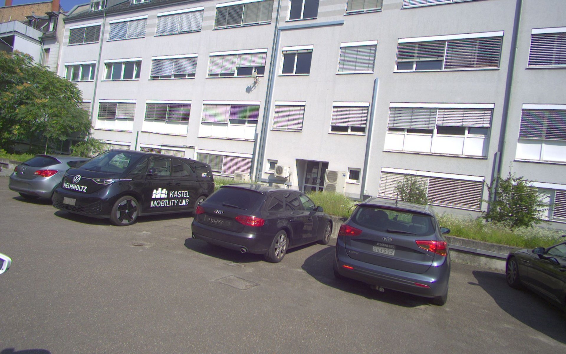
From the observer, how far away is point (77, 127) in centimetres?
1987

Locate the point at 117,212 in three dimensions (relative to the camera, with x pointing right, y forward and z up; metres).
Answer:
(-3.98, 6.95, -0.63)

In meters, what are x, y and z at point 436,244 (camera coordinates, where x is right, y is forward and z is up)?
(2.13, 4.06, -0.80)

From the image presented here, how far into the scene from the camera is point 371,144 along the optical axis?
47.3 feet

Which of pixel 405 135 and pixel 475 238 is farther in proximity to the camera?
pixel 405 135

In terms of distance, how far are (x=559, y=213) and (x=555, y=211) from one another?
121mm

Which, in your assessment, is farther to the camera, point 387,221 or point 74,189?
point 74,189

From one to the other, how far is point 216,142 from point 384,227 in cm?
1546

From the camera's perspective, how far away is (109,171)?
7150 millimetres

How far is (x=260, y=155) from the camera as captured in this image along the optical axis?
16.9 metres

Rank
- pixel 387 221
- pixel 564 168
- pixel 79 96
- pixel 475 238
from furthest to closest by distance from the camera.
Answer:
pixel 79 96, pixel 564 168, pixel 475 238, pixel 387 221

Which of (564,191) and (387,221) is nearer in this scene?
(387,221)

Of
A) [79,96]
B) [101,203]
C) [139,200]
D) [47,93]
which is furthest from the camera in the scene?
[79,96]

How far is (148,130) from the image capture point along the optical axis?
69.0ft

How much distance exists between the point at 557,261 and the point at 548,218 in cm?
916

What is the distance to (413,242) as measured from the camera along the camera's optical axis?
405 cm

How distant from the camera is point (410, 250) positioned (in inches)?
161

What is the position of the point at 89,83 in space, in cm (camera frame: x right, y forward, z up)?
(-1591, 2376, 793)

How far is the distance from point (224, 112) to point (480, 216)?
568 inches

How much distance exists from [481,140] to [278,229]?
461 inches

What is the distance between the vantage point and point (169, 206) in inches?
337

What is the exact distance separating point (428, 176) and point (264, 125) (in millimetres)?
8994

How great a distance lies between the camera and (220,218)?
17.7ft
